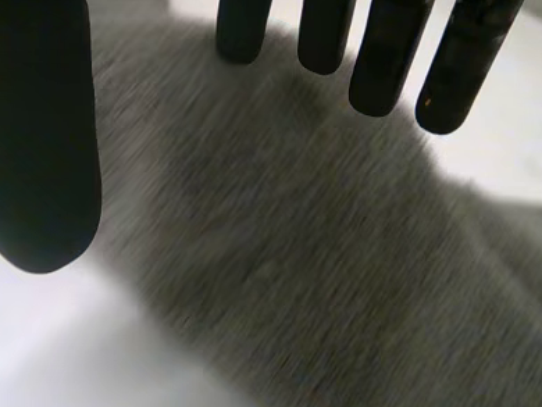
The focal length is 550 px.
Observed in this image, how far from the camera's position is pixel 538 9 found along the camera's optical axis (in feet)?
2.04

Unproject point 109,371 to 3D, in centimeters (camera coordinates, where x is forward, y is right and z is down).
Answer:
(16.9, -5.0, 5.2)

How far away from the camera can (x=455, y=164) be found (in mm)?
318

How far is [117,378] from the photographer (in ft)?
0.55

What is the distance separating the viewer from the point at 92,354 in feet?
0.56

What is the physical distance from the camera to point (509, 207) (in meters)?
0.29

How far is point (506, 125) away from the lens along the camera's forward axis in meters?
0.38

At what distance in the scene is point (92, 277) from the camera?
0.616ft

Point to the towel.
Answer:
(385, 307)

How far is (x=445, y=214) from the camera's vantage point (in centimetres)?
26.3

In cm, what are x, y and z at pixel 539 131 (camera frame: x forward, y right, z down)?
(39.0, 18.8, -5.1)
